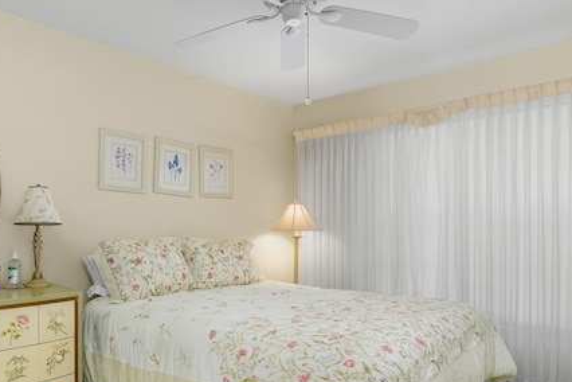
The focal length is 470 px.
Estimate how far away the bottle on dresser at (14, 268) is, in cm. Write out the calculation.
Edge pixels: (14, 252), (13, 288)
Physical span ~ 21.3 cm
Span in pixels = sqrt((14 - 13)**2 + (288 - 252)**2) = 36 px
Depth = focal length * physical span / span in pixels = 470 * 21.3 / 36 = 278.1 cm
